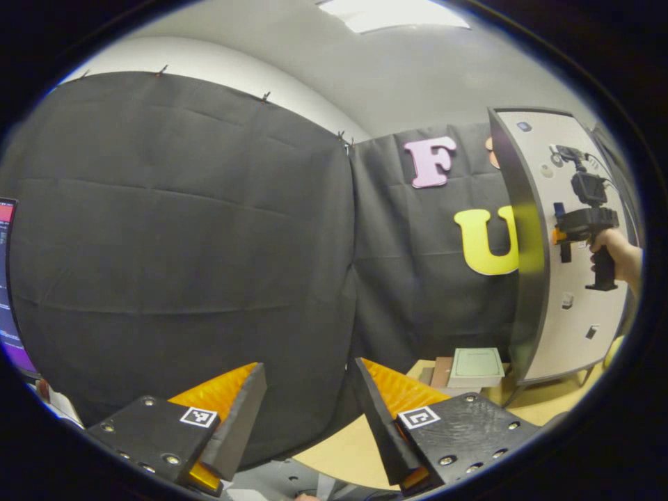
Q1. Looking at this photo, is the spot at pixel column 463, row 220 farther from the camera than the spot at pixel column 179, row 259?
A1. Yep.

Q2. Depth-wise, the spot at pixel column 177, row 264 or the spot at pixel column 449, row 321: which comes first?
A2. The spot at pixel column 177, row 264.

Q3. the depth at the spot at pixel column 458, row 126 (inches)?
A3. 38.2 in.

Q4. Distance between the spot at pixel column 179, row 259 and the spot at pixel column 457, row 309 please
Measure in inches.
A4. 42.5 in.

Q5. what is distance of the spot at pixel column 457, row 309 to the camera
Measure in inches.
A5. 33.9 in.

Q6. distance camera the spot at pixel column 472, row 218
Measure in inches.
A6. 34.4 in.

Q7. Distance, the spot at pixel column 449, row 321 to the spot at pixel column 177, row 264 (inches)?
A7. 42.5 in.

Q8. Distance, the spot at pixel column 463, row 220 to the spot at pixel column 472, row 218 (inches)?
A8. 1.7 in.

